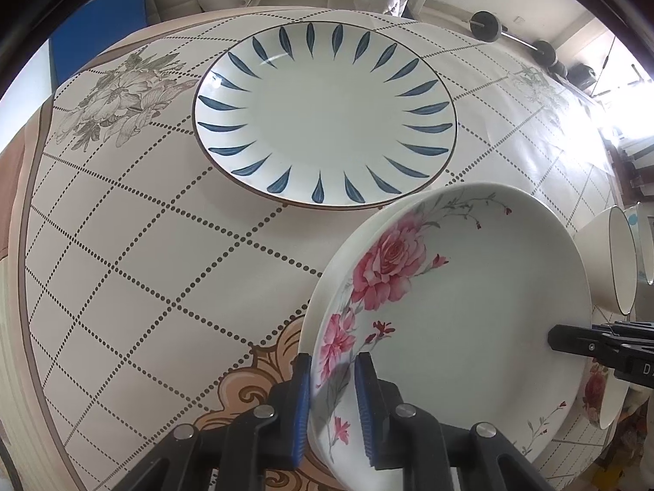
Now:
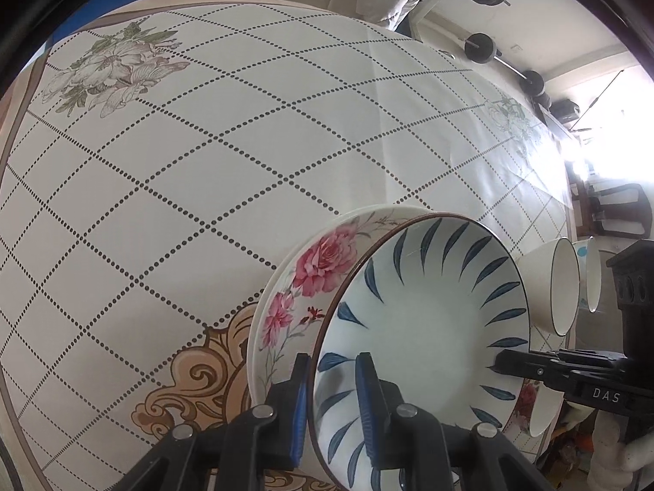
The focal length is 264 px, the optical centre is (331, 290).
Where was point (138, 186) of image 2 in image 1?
[164, 207]
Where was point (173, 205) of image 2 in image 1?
[203, 221]
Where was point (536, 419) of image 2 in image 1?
[606, 410]
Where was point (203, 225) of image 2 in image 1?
[237, 238]
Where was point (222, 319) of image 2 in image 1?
[269, 337]
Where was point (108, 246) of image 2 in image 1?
[141, 273]
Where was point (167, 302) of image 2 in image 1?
[208, 323]
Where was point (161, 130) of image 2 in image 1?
[181, 149]
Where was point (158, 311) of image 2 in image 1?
[198, 334]
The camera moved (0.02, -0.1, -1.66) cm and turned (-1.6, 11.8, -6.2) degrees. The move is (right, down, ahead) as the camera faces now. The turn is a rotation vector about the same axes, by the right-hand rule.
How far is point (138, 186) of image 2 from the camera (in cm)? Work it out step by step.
In image 1: (164, 207)
Lens distortion: too large to triangulate
Depth by eye ≈ 13.5 cm
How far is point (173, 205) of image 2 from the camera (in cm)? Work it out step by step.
In image 1: (203, 221)
Lens distortion: too large to triangulate
Depth by eye ≈ 14.5 cm
